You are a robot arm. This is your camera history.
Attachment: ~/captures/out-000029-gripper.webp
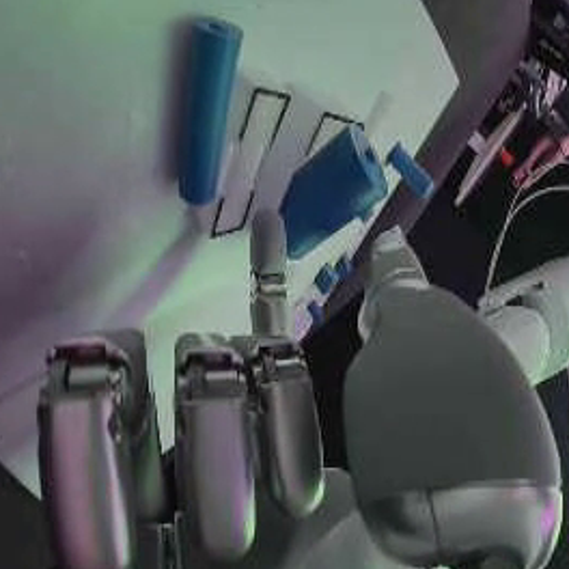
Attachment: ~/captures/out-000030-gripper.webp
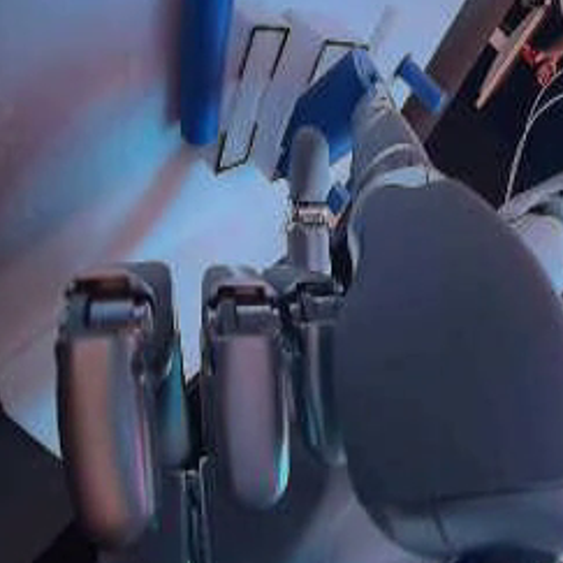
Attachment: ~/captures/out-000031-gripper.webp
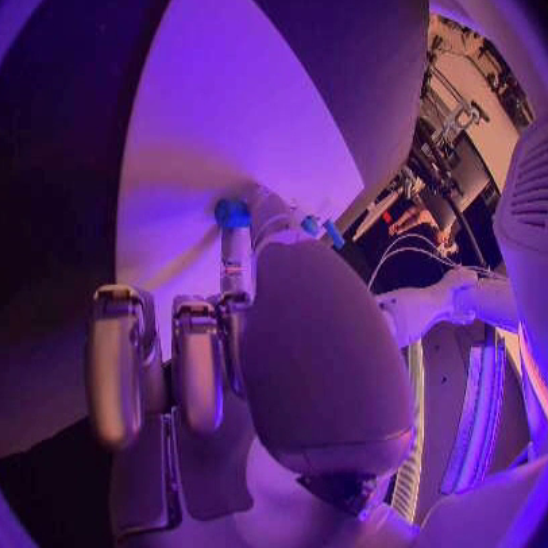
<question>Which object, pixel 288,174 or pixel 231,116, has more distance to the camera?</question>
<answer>Pixel 288,174.</answer>
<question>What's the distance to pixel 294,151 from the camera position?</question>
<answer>12.1 cm.</answer>
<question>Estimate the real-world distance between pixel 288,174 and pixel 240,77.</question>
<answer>8.1 cm.</answer>
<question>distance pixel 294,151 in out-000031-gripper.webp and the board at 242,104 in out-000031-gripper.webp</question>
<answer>5.9 cm.</answer>
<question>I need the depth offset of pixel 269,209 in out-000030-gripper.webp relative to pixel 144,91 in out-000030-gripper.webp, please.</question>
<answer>14.0 cm.</answer>
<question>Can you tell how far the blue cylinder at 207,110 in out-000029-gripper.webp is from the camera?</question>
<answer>8.2 cm.</answer>
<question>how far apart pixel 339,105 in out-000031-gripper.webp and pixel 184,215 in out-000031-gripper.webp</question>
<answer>12.6 cm.</answer>
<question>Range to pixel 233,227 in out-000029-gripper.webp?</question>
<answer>13.6 cm.</answer>
